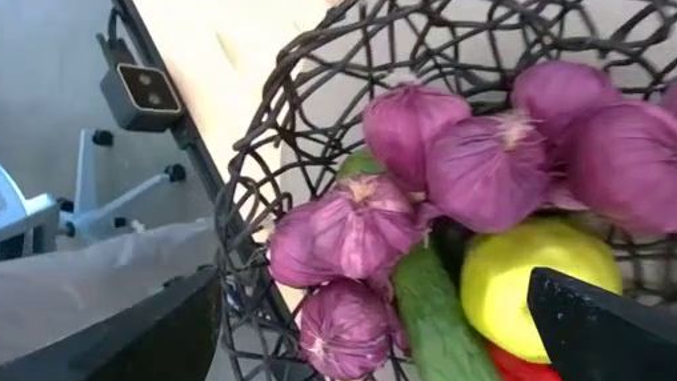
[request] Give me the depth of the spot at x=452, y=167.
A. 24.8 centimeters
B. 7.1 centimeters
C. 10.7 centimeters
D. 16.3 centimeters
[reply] D
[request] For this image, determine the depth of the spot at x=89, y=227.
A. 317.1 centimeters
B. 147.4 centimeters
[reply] B
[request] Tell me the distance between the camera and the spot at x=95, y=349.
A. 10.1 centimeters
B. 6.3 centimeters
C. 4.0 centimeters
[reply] B
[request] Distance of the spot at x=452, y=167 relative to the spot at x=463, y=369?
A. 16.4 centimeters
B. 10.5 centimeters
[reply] B
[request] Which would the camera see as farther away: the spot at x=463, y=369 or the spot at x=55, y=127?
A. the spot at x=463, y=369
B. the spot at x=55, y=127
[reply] B
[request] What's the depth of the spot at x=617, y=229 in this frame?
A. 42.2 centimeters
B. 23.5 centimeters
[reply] B
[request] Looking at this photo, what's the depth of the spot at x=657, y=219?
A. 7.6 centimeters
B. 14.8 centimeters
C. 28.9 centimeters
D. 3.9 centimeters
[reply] B
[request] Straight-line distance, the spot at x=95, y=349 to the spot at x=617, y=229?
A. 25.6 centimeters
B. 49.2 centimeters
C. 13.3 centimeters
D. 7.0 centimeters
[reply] A
